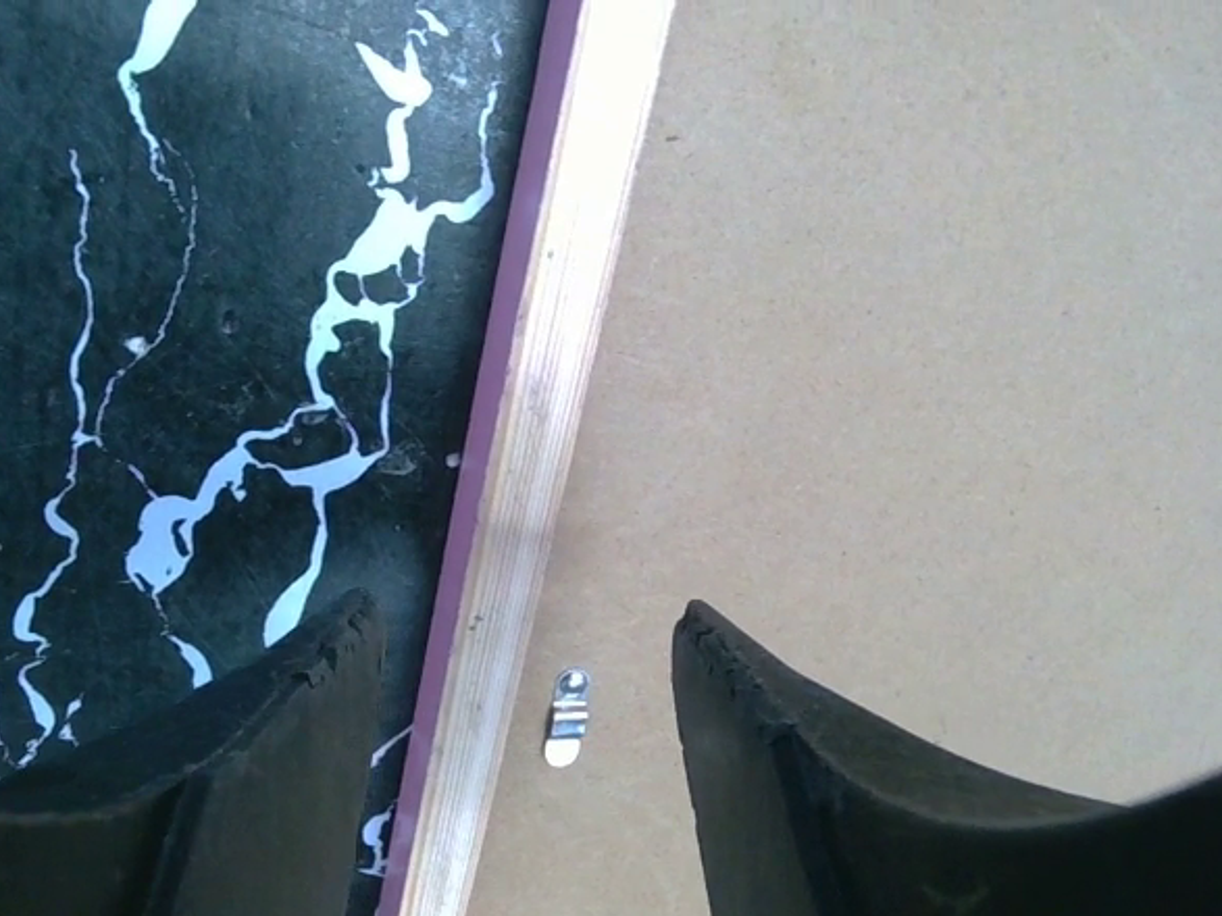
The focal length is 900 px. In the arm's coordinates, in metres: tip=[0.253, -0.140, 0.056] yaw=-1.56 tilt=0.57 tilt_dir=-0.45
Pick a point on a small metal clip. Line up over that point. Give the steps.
Small metal clip: at (565, 729)
Where the gripper would land: (484, 542)
Error right in the picture ≈ 0.018 m
Error up in the picture ≈ -0.049 m
Picture right, in the arm's axes = (cos(yaw), sin(yaw)) = (cos(-1.56), sin(-1.56)) = (0.011, -1.000)
Picture up, in the arm's axes = (-sin(yaw), cos(yaw)) = (1.000, 0.011)
Move = error right × picture right + error up × picture up = 0.018 × (0.011, -1.000) + (-0.049) × (1.000, 0.011) = (-0.049, -0.019) m
Goal = tip + move = (0.253, -0.140) + (-0.049, -0.019) = (0.204, -0.159) m
Distance to move = √((-0.049)² + (-0.019)²) = 0.053 m
Lined up before moving (within 0.02 m)? 0.053 ≥ 0.02, so no
